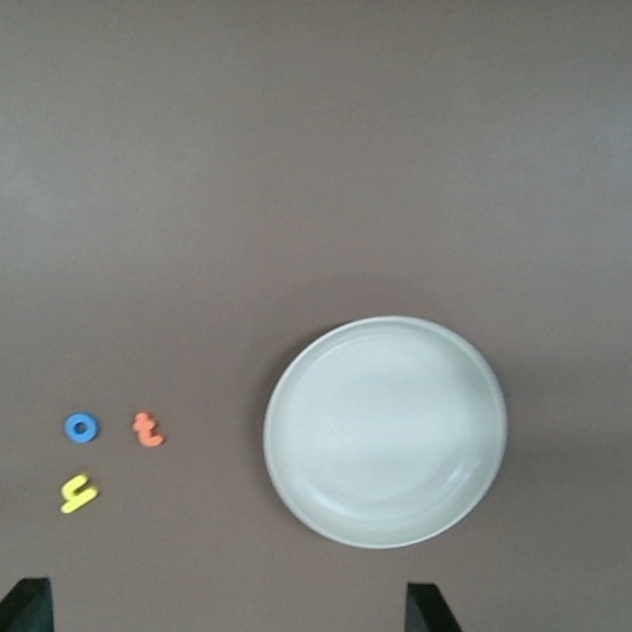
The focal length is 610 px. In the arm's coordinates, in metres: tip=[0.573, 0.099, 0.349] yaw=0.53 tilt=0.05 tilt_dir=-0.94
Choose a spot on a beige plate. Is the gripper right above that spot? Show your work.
Beige plate: pixel (385, 434)
Spot straight below the gripper: (255, 379)
Error right in the picture: about 0.110 m
Error up in the picture: about -0.048 m
Picture right, in the arm's axes = (cos(yaw), sin(yaw)) = (cos(0.53), sin(0.53)) = (0.863, 0.506)
Picture up, in the arm's axes = (-sin(yaw), cos(yaw)) = (-0.506, 0.863)
Move = error right * picture right + error up * picture up = 0.110 * (0.863, 0.506) + (-0.048) * (-0.506, 0.863) = (0.119, 0.014) m
New position = tip + move = (0.573, 0.099) + (0.119, 0.014) = (0.692, 0.113) m
Length of the move = sqrt(0.119^2 + 0.014^2) = 0.120 m
Lined up (within 0.02 m)? 0.120 >= 0.02, so no
